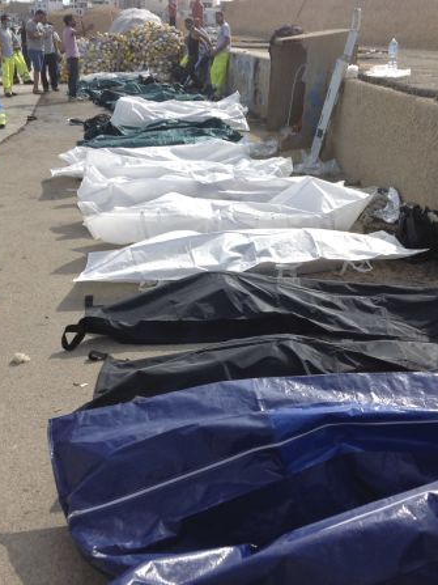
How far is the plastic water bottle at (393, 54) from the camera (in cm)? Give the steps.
Edge pixels: (394, 37), (391, 67)
Physical span ≈ 38.0 cm
Span in pixels = √((394 - 391)² + (67 - 37)²) = 30 px
Focal length ≈ 610 px
Distance = focal length · physical span / span in pixels = 610 · 38.0 / 30 = 772.7 cm
